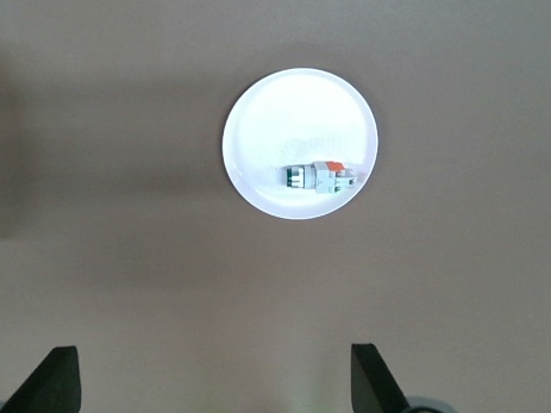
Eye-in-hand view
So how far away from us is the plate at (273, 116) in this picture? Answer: 54.6 cm
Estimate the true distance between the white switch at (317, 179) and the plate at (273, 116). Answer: 9.1 cm
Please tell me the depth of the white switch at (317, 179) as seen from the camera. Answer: 54.4 cm
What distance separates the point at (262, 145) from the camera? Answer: 55.9 cm
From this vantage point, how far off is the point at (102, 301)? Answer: 63.3 cm
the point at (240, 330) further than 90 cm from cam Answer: nope
